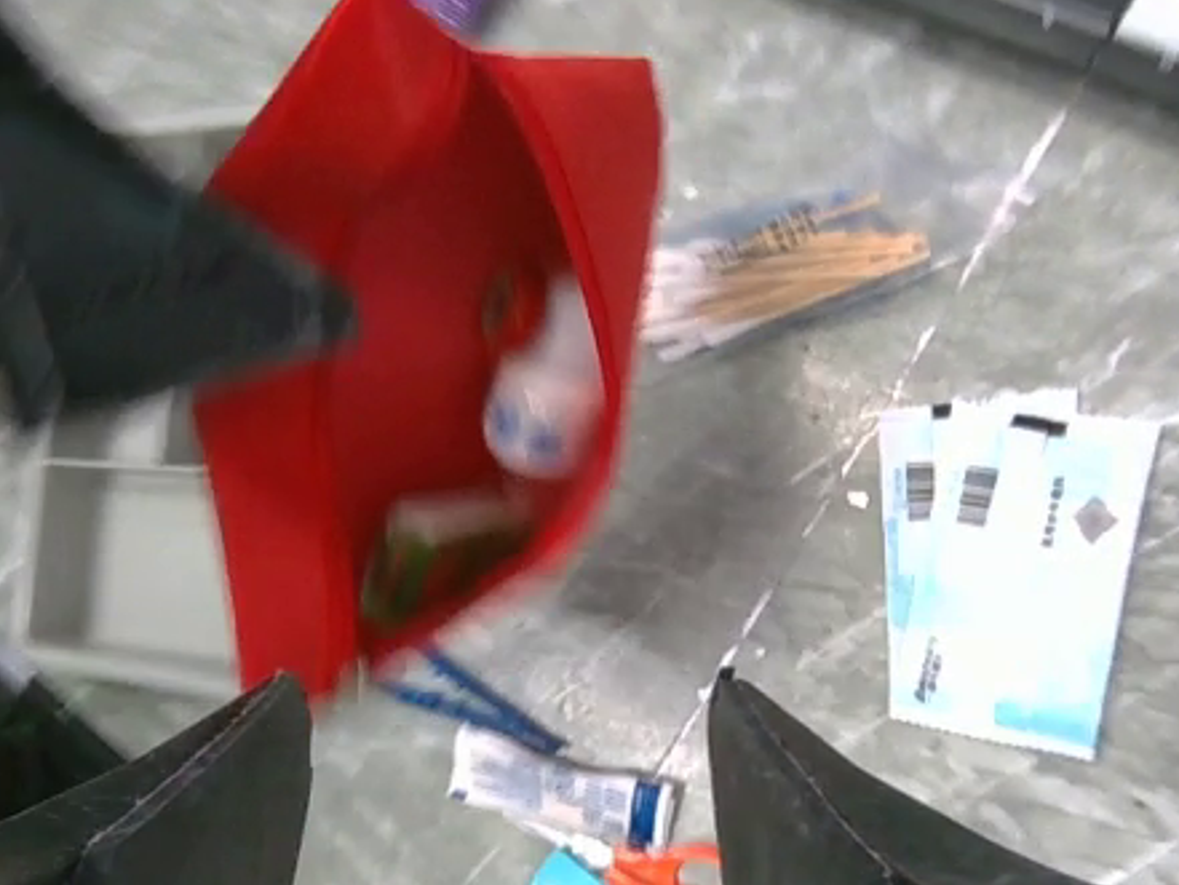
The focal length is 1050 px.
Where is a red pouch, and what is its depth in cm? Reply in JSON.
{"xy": [431, 167], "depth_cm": 22.7}
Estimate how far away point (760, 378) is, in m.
0.366
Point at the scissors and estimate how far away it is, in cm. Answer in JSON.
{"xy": [645, 880], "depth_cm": 37.0}
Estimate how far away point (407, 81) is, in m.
0.204
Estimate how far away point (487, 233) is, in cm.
25.0
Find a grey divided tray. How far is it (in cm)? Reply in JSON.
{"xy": [124, 589], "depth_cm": 47.2}
